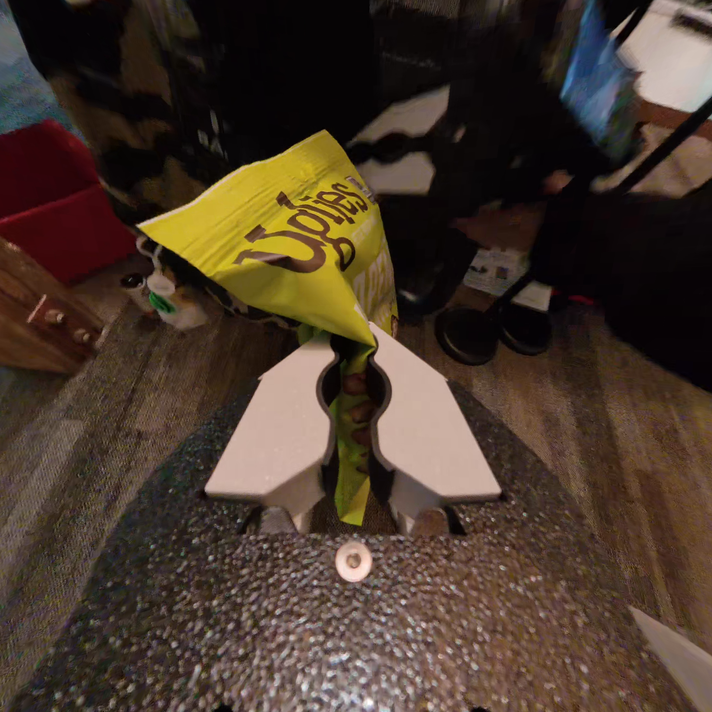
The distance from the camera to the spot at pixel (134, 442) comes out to 81 centimetres.
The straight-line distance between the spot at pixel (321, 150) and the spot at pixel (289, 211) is 5 centimetres.
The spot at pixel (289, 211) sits 11 centimetres from the camera.
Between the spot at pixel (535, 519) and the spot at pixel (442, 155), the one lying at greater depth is the spot at pixel (442, 155).
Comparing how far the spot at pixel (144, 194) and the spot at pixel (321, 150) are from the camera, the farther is the spot at pixel (144, 194).
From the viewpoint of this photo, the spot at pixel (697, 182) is 186 centimetres away.
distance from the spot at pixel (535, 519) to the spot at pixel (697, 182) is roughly 298 centimetres
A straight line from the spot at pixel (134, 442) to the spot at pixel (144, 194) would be 75 centimetres long.
